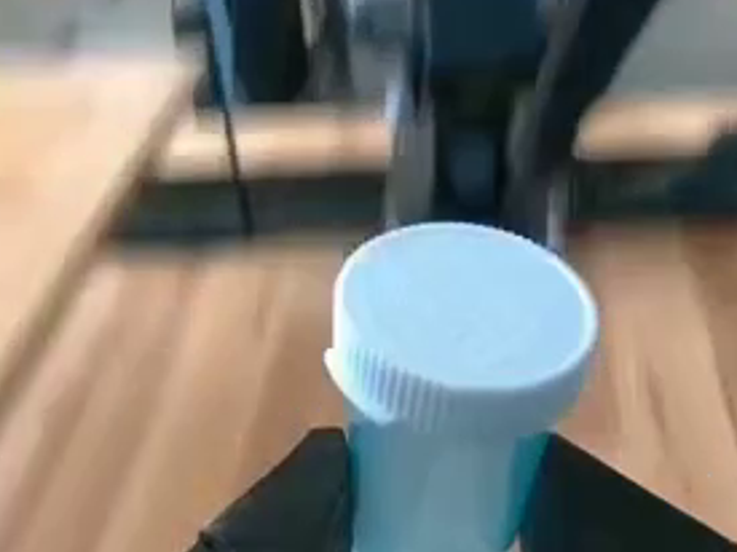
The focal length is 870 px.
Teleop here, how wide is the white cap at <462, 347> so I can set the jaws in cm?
2.7cm.
